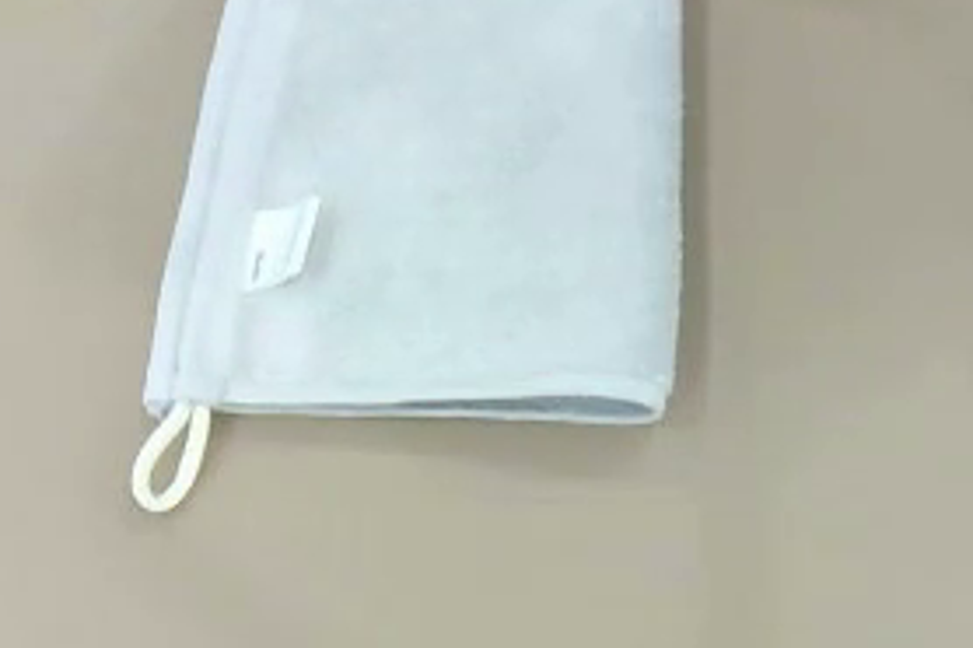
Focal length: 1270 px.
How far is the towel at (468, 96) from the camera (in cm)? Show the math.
Physical size ~ 17.5 cm
Endpoints: (204, 96), (680, 96)
Size in the image = 680 - 204 = 476 px
Depth = focal length * physical size / size in the image = 1270 * 17.5 / 476 = 46.7 cm
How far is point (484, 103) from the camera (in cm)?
44.2
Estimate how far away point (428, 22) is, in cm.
45.6
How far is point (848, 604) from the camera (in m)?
0.377
